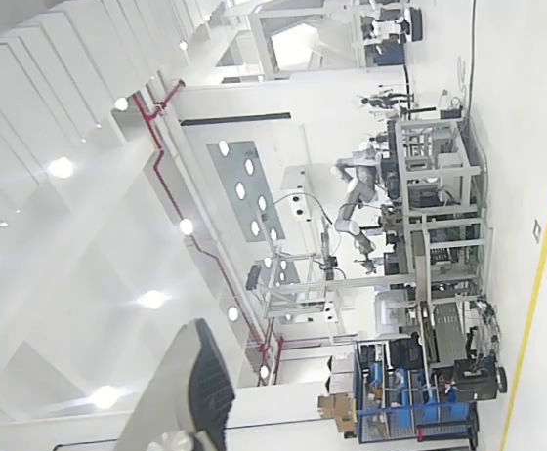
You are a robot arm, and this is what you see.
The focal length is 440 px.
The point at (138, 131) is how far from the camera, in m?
6.94

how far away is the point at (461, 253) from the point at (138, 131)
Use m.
4.66

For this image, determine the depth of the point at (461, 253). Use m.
4.33

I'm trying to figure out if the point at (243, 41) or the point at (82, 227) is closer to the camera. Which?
point at (82, 227)

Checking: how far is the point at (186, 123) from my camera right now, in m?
7.97

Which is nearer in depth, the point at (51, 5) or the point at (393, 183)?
point at (393, 183)

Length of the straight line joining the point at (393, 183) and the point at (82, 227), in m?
3.30

